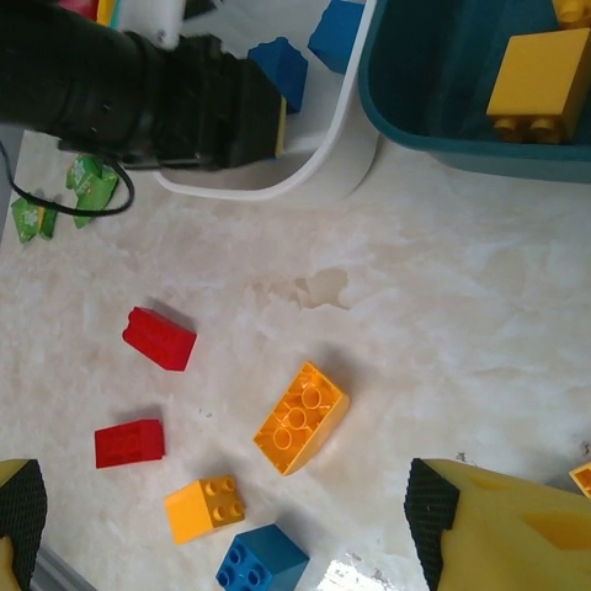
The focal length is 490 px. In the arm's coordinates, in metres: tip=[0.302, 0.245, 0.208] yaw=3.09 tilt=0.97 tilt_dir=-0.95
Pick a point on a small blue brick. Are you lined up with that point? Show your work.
Small blue brick: pixel (280, 60)
Spot straight below the gripper: (498, 446)
Gap right in the image ≈ -0.091 m
Gap up in the image ≈ 0.251 m
Image right, in the arm's axes = (cos(yaw), sin(yaw)) = (cos(3.09), sin(3.09)) = (-0.999, 0.052)
Image up, in the arm's axes = (-sin(yaw), cos(yaw)) = (-0.052, -0.999)
Move = gap right × image right + gap up × image up = -0.091 × (-0.999, 0.052) + 0.251 × (-0.052, -0.999) = (0.078, -0.255) m
New position = tip + move = (0.302, 0.245) + (0.078, -0.255) = (0.380, -0.010) m
Length of the move = √(0.078² + (-0.255)²) = 0.267 m
Lined up (within 0.02 m)? 0.267 ≥ 0.02, so no
